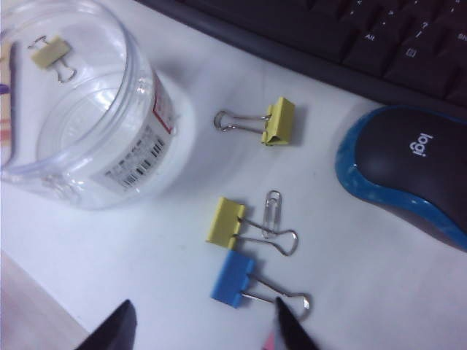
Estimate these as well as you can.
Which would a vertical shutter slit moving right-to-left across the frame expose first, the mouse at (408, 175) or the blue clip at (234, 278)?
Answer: the mouse
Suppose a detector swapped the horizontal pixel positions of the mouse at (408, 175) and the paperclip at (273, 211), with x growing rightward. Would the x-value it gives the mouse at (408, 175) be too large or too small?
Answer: too small
